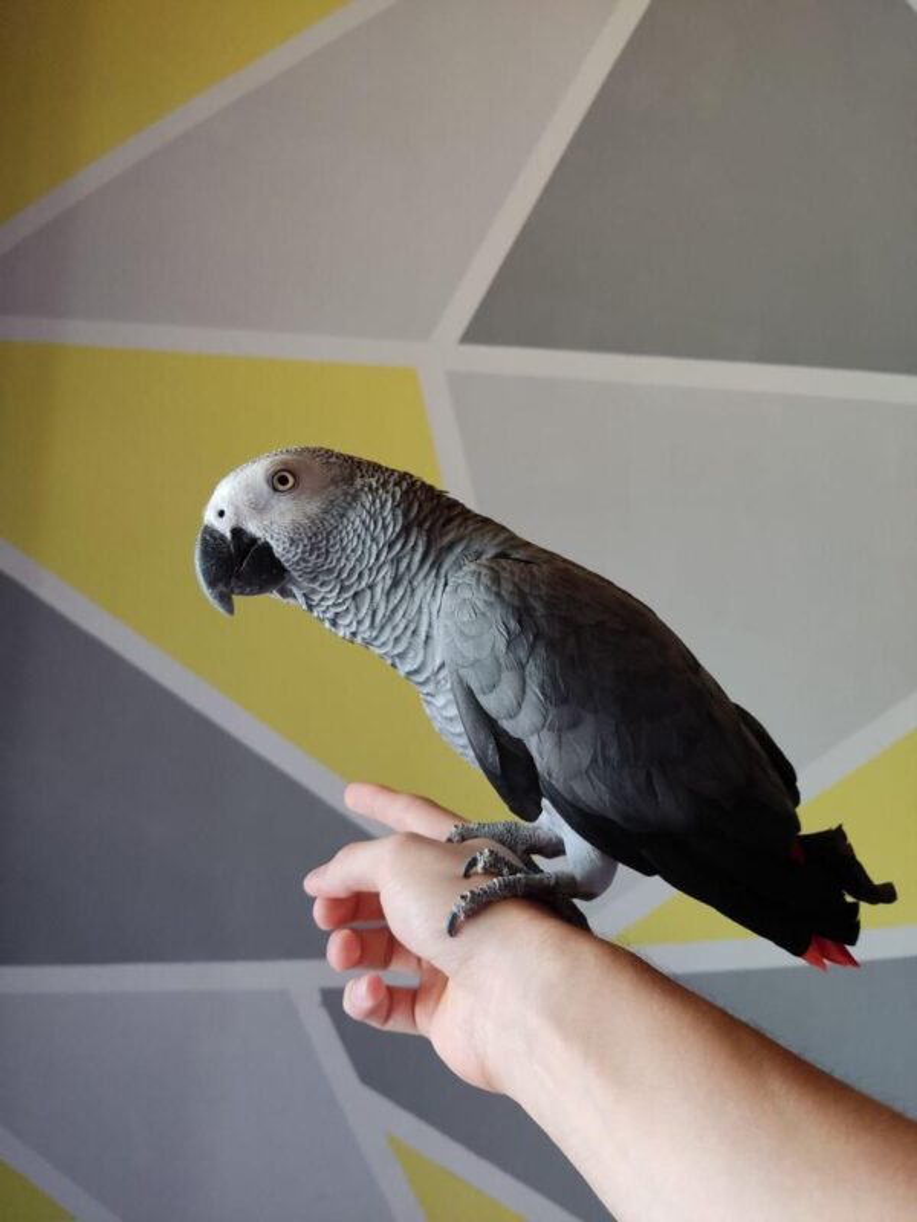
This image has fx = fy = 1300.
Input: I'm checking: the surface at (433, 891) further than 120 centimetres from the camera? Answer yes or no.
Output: no
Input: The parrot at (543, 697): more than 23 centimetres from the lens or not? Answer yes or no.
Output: yes
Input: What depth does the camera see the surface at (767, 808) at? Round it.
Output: 51 centimetres
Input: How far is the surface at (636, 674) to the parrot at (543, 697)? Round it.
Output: 4 centimetres
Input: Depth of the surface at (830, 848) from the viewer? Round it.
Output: 54 centimetres
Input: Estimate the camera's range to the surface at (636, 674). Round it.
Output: 51 centimetres
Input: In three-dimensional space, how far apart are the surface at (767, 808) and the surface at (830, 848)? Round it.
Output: 4 centimetres
